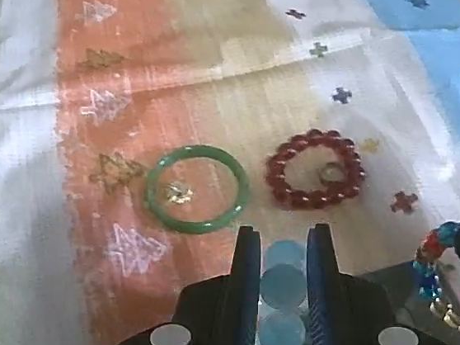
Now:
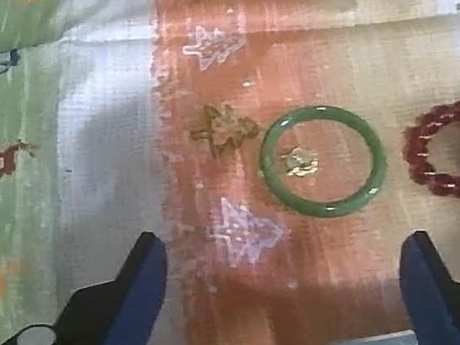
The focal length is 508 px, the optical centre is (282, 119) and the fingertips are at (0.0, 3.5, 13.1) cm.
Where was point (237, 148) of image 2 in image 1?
[126, 185]
